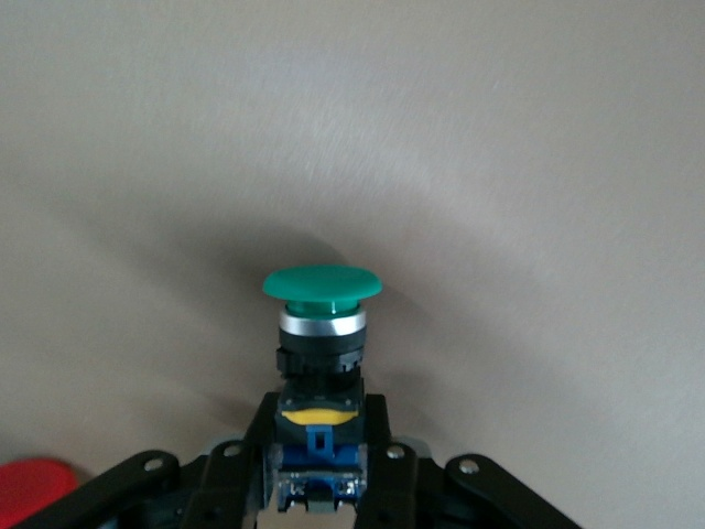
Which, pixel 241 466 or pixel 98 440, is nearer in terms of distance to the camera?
pixel 241 466

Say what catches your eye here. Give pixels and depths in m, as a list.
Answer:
- green-capped button [321, 283]: 0.134 m

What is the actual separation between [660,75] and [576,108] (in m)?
0.031

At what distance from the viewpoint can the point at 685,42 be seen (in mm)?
149

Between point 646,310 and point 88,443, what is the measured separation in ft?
0.738

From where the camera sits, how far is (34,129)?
0.152 metres

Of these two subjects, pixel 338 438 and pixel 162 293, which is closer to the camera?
pixel 338 438

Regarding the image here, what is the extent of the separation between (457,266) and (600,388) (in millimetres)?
77

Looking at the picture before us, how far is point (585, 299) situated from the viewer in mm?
162

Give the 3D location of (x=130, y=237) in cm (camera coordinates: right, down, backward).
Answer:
(-8.3, -1.1, -15.7)

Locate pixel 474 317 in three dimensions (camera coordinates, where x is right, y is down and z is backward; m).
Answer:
(0.045, 0.020, -0.163)

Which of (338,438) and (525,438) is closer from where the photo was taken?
(338,438)

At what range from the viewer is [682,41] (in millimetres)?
149

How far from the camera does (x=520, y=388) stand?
16.7 cm

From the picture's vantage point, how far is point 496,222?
15.8 centimetres

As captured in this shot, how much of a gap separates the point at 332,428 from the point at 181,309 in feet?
0.244

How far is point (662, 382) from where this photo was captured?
16.7 cm

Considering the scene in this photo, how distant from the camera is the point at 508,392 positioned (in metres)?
0.167
